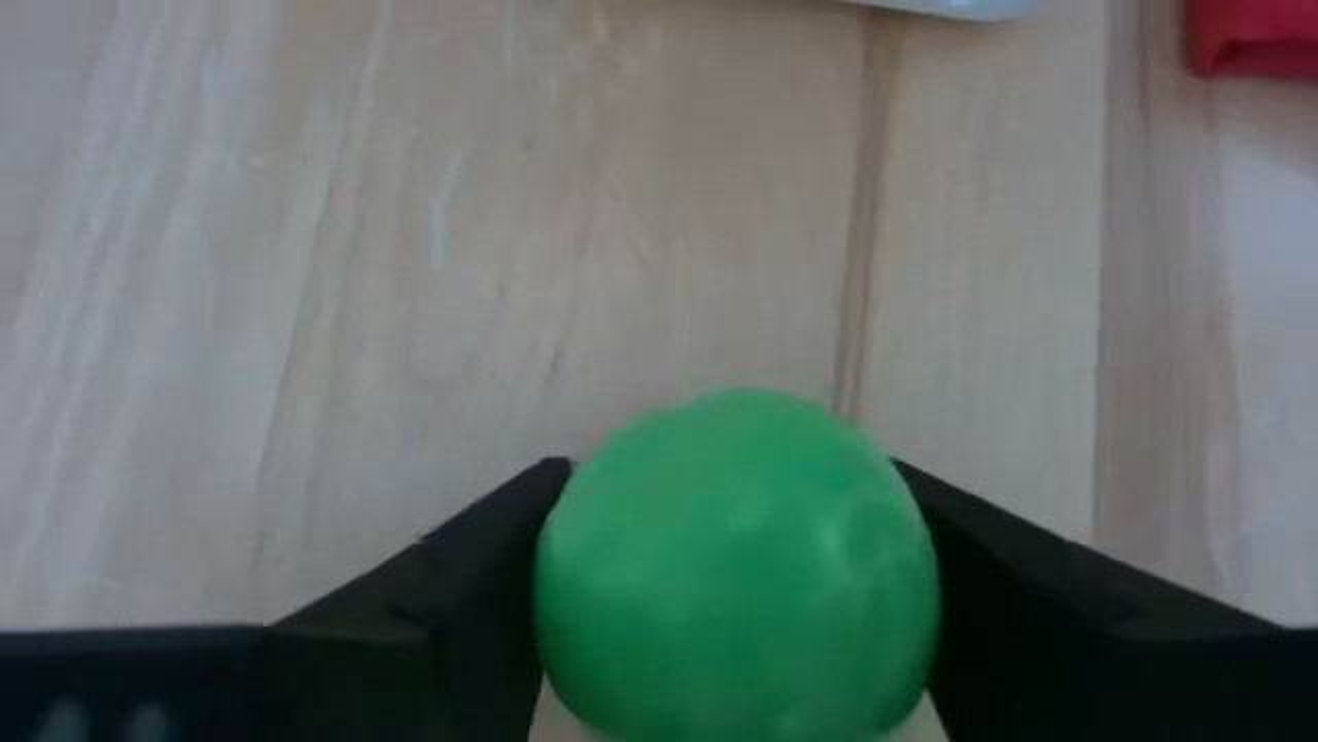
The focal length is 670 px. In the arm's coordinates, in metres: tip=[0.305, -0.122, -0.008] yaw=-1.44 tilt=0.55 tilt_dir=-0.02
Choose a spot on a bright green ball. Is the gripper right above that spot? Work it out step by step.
Bright green ball: at (730, 561)
Going straight down, the gripper lands at: (726, 494)
Error right in the image: about -0.006 m
Error up in the image: about -0.008 m
Image right, in the arm's axes = (cos(yaw), sin(yaw)) = (cos(-1.44), sin(-1.44)) = (0.130, -0.991)
Image up, in the arm's axes = (-sin(yaw), cos(yaw)) = (0.991, 0.130)
Move = error right * image right + error up * image up = -0.006 * (0.130, -0.991) + (-0.008) * (0.991, 0.130) = (-0.009, 0.005) m
Target = tip + move = (0.305, -0.122) + (-0.009, 0.005) = (0.296, -0.117) m
Distance to move = sqrt((-0.009)^2 + 0.005^2) = 0.010 m
Lined up (within 0.02 m)? 0.010 < 0.02, so yes
